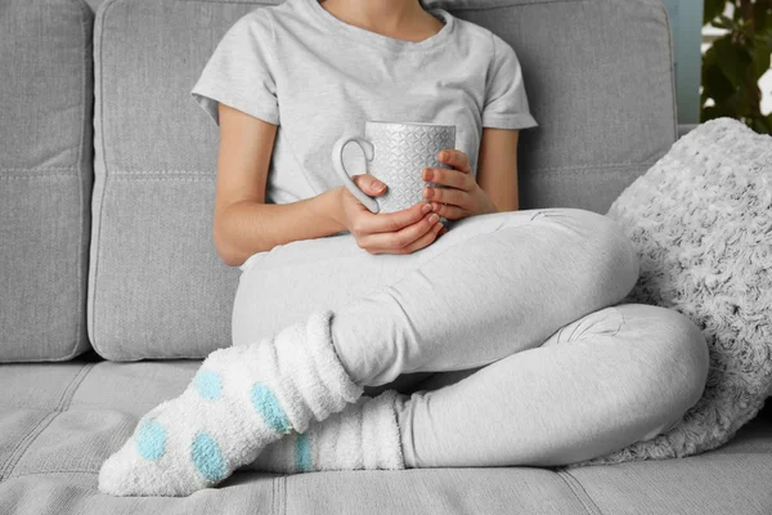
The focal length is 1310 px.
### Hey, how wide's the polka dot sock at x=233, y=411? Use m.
Best guess: 0.10 metres.

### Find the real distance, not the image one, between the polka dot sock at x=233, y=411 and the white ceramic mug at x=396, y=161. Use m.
Around 0.28 metres, point to point.

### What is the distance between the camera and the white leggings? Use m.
Roughly 1.23 metres from the viewpoint.

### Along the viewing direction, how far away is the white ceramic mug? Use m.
Its depth is about 1.26 metres.

